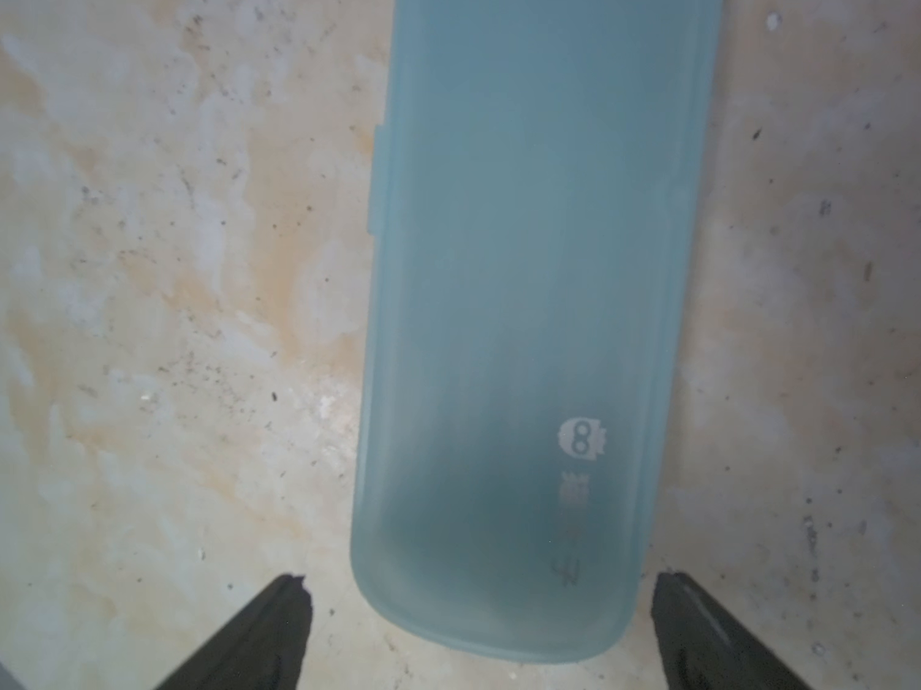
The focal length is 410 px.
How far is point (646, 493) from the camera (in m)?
0.111
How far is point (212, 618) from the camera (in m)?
0.134
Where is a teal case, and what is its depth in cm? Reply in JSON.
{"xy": [540, 137], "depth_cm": 10.9}
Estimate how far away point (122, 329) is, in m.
0.133
